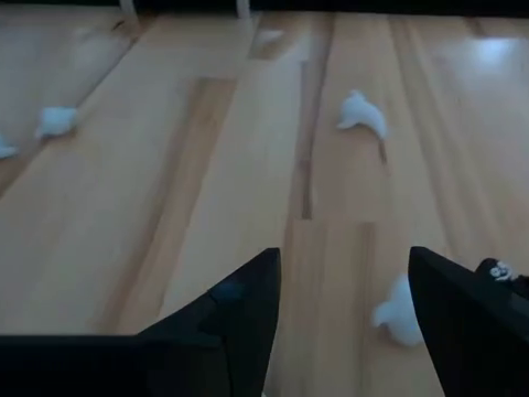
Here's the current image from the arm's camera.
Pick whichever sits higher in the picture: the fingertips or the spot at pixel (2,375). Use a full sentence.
In the picture, the fingertips appear higher than the spot at pixel (2,375).
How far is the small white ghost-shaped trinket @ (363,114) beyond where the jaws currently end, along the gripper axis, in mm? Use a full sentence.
The gripper's remaining advance to be level with the small white ghost-shaped trinket @ (363,114) is 123 millimeters.
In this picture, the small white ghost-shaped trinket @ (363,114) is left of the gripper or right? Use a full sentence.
To line up with the small white ghost-shaped trinket @ (363,114), the gripper must shift right.
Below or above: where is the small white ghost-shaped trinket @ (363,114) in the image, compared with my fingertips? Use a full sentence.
In the image, the small white ghost-shaped trinket @ (363,114) is above the fingertips.
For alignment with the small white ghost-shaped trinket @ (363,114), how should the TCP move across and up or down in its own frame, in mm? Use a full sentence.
To center the small white ghost-shaped trinket @ (363,114) on the tool axis, the gripper moves 22 millimeters to the right and 28 millimeters up.
